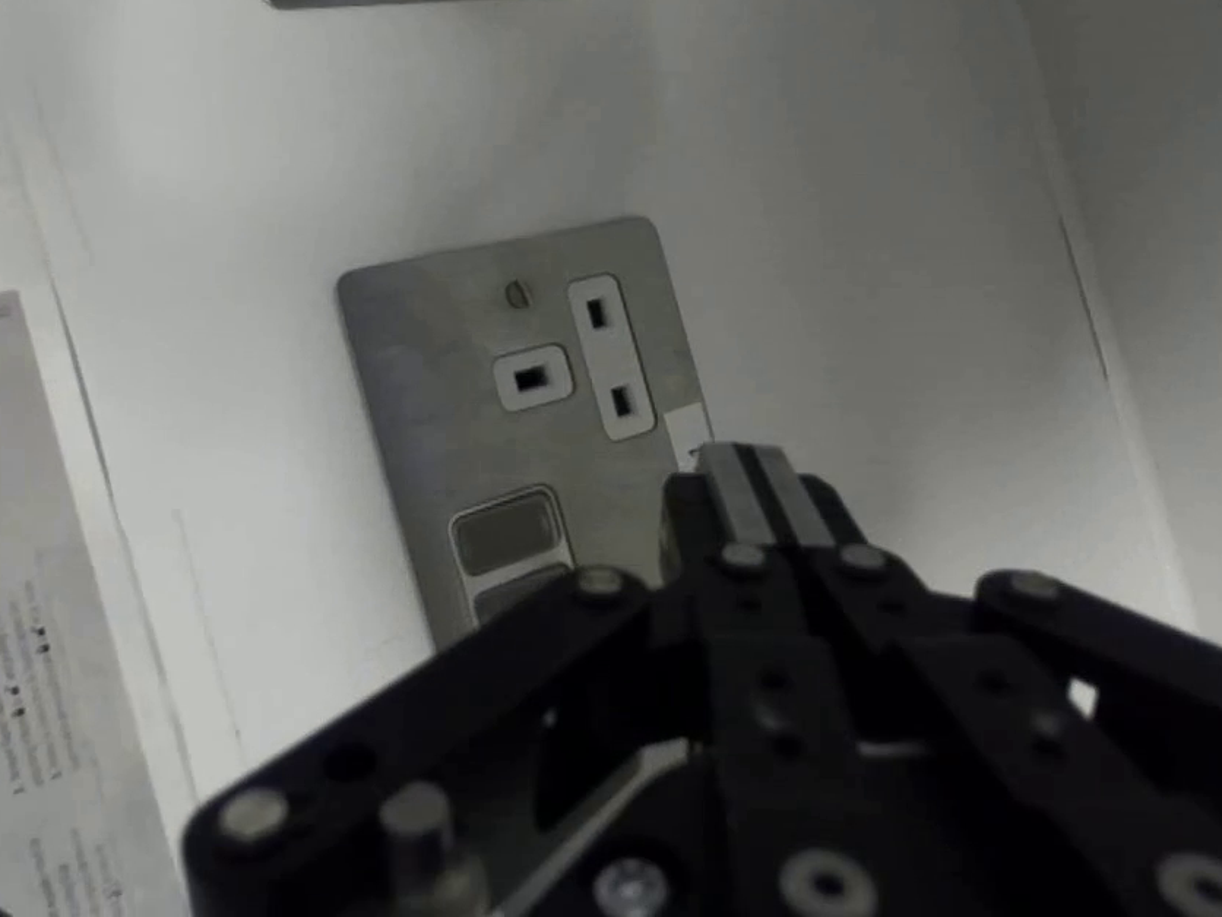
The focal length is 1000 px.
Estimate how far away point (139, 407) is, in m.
0.195
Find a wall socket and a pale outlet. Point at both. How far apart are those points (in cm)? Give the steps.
Wall socket: pixel (534, 435), depth ≈ 23.2 cm
Pale outlet: pixel (610, 357), depth ≈ 24.4 cm
Difference across the image ≈ 2.6 cm
Depth difference = 24.4 - 23.2 = 1.2 cm
Total distance = √(difference across the image² + depth difference²) = √(2.6² + 1.2²) = 2.9 cm
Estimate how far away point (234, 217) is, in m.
0.209
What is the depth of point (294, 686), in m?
0.201
